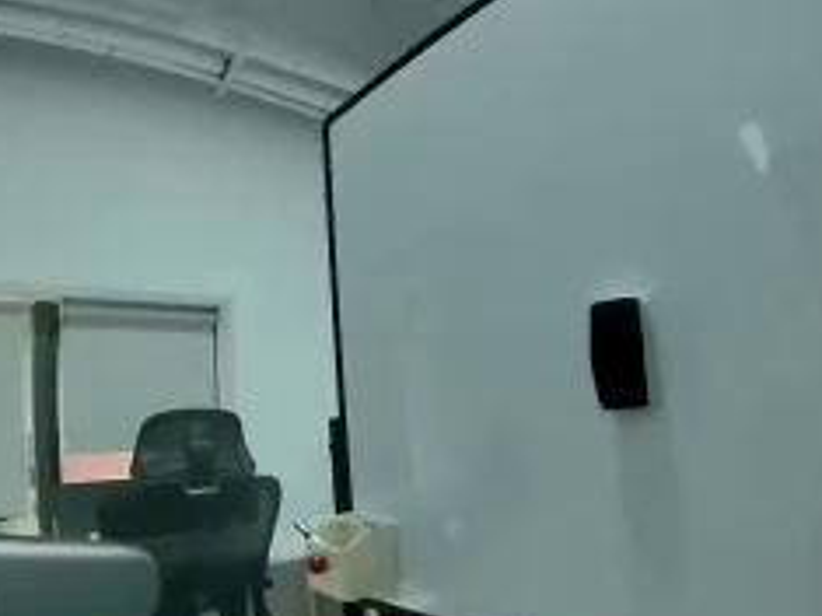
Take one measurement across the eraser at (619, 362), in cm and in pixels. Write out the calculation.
True size: about 11.0 cm
Endpoints: (614, 298), (623, 410)
Size in the image = sqrt((623 - 614)^2 + (410 - 298)^2) = 112 px
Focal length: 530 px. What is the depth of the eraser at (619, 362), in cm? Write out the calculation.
Depth = focal length * true size / size in the image = 530 * 11.0 / 112 = 52.1 cm
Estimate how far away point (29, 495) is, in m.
1.91
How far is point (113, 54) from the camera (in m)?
1.85
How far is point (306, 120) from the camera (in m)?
2.72
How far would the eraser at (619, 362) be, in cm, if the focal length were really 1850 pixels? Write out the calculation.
Depth = focal length * true size / size in the image = 1850 * 11.0 / 112 = 181.7 cm
